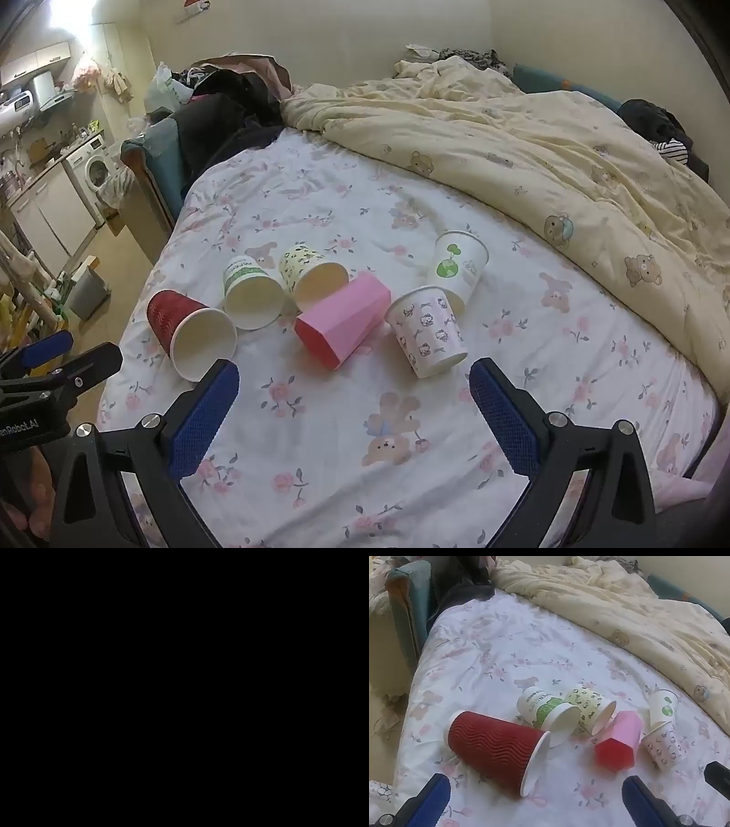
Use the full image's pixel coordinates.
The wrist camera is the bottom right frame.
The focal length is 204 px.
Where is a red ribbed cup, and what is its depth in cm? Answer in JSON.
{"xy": [494, 752], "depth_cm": 22.4}
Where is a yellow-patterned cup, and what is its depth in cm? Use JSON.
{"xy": [589, 708], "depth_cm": 31.2}
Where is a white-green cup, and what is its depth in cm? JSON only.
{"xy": [544, 709], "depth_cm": 28.4}
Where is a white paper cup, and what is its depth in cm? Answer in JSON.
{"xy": [663, 708], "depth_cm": 34.0}
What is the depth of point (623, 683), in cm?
45.8
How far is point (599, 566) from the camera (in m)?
1.045
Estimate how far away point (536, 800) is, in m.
0.256
